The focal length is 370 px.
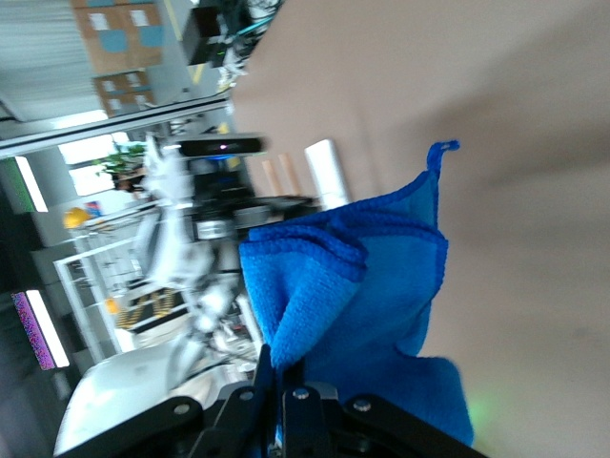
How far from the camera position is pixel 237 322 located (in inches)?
14.56

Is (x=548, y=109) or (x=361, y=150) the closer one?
(x=548, y=109)

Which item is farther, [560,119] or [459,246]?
[459,246]

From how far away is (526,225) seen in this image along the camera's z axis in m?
0.490

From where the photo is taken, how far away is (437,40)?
0.516 m

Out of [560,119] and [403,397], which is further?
[560,119]

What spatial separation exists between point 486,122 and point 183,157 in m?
0.399

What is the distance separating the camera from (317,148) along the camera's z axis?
0.893 meters

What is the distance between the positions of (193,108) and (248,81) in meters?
0.294

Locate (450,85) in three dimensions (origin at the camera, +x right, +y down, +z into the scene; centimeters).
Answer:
(20.4, -20.6, 52.2)

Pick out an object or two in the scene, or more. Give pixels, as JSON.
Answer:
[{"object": "towel", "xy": [362, 295]}]

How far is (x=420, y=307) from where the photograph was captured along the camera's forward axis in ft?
0.521

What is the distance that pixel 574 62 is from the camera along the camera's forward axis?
382 mm

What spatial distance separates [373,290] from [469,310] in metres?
0.559

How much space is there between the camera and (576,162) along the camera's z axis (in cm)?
41.2

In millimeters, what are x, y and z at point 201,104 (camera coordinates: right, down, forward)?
(-385, -460, 1342)

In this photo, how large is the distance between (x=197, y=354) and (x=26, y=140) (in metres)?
1.274

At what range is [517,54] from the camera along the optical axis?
42.9 centimetres
